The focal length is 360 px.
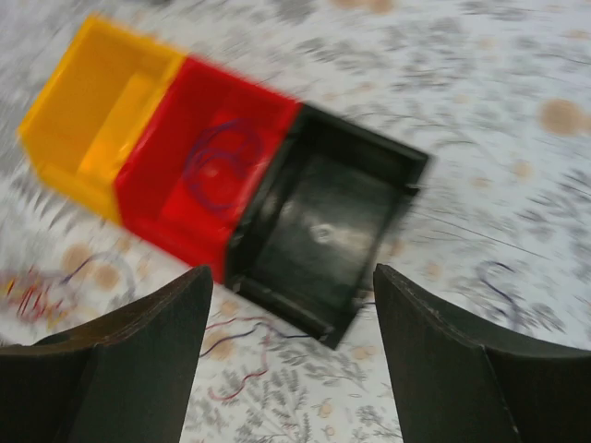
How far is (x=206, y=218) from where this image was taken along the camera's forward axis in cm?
38.8

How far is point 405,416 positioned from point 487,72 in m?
0.38

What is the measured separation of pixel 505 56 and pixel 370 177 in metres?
0.19

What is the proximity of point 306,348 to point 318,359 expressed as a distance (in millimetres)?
15

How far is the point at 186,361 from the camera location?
116 millimetres

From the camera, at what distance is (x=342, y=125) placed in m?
0.31

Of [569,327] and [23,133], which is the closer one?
[569,327]

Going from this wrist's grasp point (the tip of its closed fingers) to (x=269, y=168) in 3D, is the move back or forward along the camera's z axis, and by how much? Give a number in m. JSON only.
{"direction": "forward", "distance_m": 0.182}

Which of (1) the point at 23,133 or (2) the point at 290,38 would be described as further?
(2) the point at 290,38

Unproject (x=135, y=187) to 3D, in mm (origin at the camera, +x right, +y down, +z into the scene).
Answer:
(-158, -37, 356)

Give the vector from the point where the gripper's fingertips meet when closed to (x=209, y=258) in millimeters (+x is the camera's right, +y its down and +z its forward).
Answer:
(-79, 12, 187)

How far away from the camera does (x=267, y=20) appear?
1.383ft

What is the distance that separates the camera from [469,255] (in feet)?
1.14

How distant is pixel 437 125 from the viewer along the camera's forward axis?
0.37 metres

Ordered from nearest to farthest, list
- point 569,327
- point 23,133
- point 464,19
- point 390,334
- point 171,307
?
1. point 171,307
2. point 390,334
3. point 569,327
4. point 23,133
5. point 464,19

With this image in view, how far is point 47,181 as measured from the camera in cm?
40.5

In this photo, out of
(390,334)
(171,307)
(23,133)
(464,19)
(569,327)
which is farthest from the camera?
(464,19)

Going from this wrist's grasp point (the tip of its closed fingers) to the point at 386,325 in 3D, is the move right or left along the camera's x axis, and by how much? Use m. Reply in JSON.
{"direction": "right", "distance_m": 0.034}

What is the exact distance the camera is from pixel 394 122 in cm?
37.9

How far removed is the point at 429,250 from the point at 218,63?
314 millimetres

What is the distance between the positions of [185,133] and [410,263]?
0.27 metres

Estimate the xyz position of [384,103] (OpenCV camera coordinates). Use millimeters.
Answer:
(94, -129, 384)

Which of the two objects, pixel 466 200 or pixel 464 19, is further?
pixel 464 19

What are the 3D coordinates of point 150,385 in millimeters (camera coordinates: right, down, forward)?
(-36, 39, 88)

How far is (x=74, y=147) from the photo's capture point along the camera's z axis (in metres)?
0.41

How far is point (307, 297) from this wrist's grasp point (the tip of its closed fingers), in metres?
0.22

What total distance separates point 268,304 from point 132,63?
29.4cm
